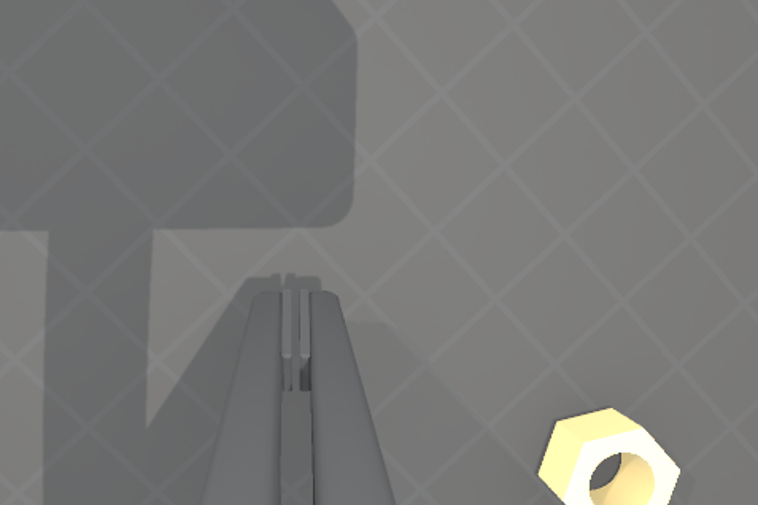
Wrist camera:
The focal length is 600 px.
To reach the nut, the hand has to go right.
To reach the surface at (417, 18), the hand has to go right.
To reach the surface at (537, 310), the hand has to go right.
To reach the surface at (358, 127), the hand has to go right.
